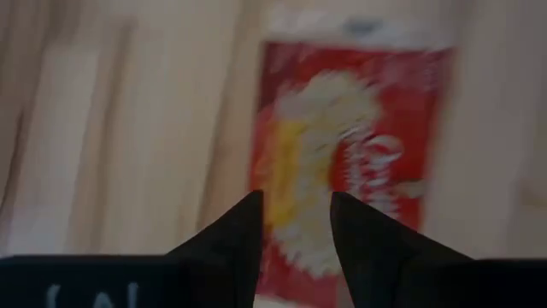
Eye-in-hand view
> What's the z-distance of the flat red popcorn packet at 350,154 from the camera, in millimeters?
From the viewpoint of this photo, the flat red popcorn packet at 350,154 is 166 mm away.
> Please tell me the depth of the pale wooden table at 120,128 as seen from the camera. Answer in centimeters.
The pale wooden table at 120,128 has a depth from the camera of 19 cm.
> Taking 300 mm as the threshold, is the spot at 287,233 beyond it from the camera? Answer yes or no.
no
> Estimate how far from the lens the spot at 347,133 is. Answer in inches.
In camera coordinates, the spot at 347,133 has a depth of 7 in.
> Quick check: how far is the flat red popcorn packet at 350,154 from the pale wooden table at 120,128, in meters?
Measured point to point, the flat red popcorn packet at 350,154 and the pale wooden table at 120,128 are 0.16 m apart.
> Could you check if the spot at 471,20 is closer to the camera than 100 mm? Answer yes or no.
no
